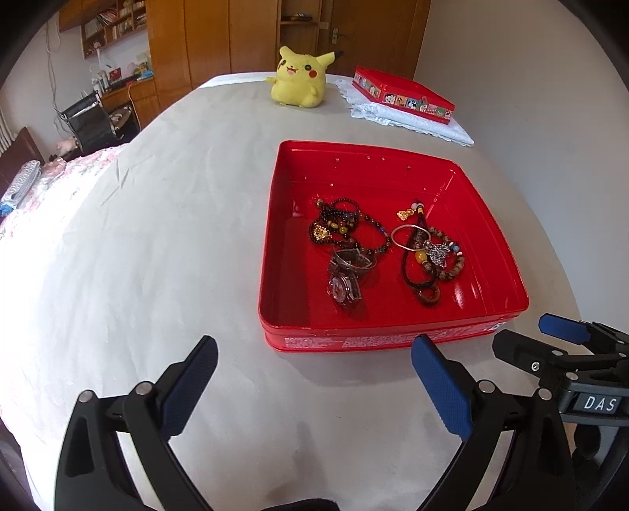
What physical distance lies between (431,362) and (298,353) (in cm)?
13.4

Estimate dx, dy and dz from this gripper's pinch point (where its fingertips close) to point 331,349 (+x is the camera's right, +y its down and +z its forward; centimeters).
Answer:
(1.5, 3.4, 6.2)

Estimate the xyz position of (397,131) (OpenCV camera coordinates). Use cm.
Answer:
(19.0, -31.1, 46.5)

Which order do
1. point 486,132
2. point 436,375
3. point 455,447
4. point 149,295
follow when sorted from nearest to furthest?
point 436,375
point 455,447
point 149,295
point 486,132

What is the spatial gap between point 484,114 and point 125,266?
1749 millimetres

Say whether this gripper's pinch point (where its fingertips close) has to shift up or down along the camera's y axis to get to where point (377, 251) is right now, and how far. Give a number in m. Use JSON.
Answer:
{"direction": "up", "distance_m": 0.052}

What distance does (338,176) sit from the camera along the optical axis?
31.1 centimetres

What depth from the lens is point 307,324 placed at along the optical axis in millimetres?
216

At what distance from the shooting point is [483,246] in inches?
9.61

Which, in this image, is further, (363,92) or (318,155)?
(363,92)

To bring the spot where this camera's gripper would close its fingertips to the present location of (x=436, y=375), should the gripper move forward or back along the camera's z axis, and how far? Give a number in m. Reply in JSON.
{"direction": "back", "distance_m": 0.049}

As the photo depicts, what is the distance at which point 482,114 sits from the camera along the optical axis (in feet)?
3.247

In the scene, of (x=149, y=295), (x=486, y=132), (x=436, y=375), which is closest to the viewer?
(x=436, y=375)

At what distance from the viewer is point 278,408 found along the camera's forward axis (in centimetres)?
17.3

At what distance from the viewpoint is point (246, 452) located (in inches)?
5.83

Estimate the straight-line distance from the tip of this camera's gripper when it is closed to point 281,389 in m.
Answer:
0.089

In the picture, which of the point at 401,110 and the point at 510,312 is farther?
the point at 401,110

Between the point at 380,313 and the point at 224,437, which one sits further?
the point at 380,313

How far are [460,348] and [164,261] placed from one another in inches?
13.20

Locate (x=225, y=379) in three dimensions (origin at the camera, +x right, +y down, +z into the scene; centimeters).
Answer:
(-7.6, 9.5, 18.1)

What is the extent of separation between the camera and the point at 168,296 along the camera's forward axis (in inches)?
8.48

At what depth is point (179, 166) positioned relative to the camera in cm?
33.3

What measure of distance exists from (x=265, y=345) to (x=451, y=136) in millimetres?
648

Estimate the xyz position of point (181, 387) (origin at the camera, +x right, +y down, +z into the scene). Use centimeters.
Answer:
(-4.9, 4.4, 7.1)

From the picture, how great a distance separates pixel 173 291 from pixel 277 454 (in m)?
0.184

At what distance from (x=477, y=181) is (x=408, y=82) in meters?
0.485

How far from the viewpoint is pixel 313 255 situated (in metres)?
0.257
